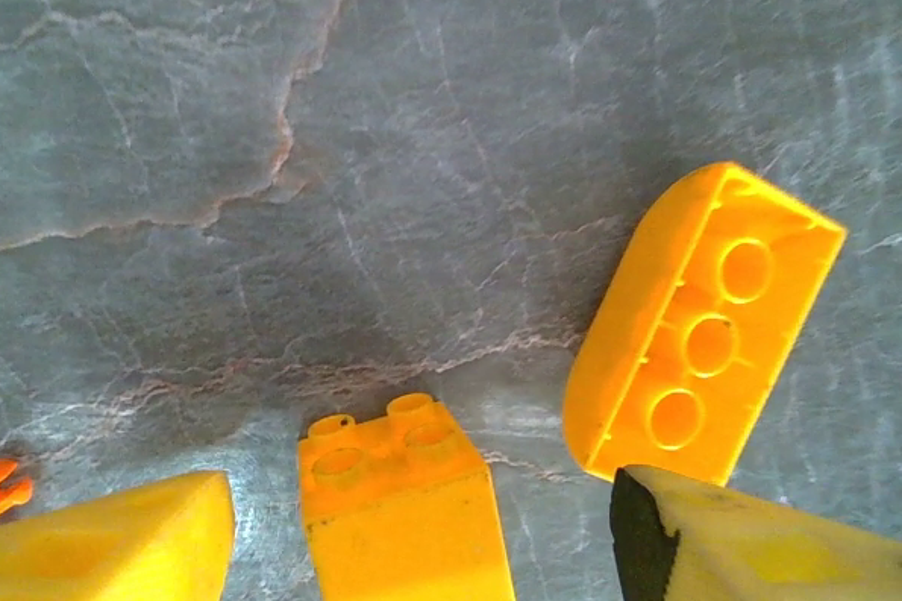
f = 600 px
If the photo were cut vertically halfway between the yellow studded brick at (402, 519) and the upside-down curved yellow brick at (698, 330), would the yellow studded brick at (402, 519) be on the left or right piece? Left
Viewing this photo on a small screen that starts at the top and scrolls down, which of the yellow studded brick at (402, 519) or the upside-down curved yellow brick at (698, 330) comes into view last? The yellow studded brick
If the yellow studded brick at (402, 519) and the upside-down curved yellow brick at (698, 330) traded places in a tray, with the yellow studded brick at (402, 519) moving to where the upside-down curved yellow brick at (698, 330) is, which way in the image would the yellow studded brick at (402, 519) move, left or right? Right
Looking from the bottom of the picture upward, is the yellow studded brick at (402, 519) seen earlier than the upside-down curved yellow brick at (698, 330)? Yes
